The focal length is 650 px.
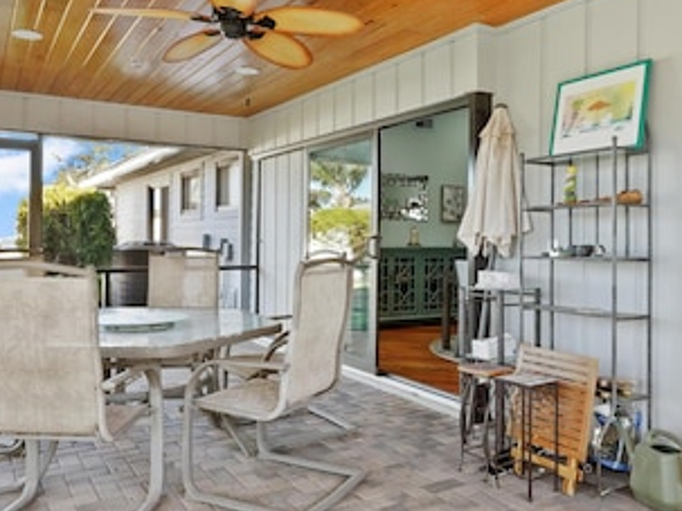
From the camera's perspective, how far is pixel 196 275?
451 cm

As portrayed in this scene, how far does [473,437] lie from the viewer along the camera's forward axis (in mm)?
3800

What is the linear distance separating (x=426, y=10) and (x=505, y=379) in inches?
89.4

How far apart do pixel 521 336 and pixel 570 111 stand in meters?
1.38

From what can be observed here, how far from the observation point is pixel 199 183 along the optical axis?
8694 mm

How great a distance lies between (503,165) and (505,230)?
15.6 inches

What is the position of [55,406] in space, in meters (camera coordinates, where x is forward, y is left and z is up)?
(2.33, 1.02, -0.54)

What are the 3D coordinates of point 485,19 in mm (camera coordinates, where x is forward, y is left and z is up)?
(4155, -910, 1478)

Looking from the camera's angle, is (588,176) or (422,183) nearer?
(588,176)

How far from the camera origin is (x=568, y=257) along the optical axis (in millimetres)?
3521

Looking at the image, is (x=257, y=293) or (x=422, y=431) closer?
(x=422, y=431)

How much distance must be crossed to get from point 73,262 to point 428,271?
4322 mm

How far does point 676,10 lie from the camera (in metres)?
3.23

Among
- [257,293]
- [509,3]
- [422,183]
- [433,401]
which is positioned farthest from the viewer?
[422,183]

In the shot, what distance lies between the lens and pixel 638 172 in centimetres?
341

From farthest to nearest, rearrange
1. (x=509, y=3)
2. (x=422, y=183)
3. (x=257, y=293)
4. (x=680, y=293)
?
(x=422, y=183), (x=257, y=293), (x=509, y=3), (x=680, y=293)

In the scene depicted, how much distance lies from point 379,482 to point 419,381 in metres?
2.11

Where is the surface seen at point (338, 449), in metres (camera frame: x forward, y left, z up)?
(3.66, 0.01, -1.10)

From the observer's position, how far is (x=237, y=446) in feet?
12.1

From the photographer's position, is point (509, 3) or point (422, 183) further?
point (422, 183)

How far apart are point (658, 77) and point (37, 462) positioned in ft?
11.4

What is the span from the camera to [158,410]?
9.08 feet

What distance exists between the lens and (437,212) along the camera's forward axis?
8760 mm
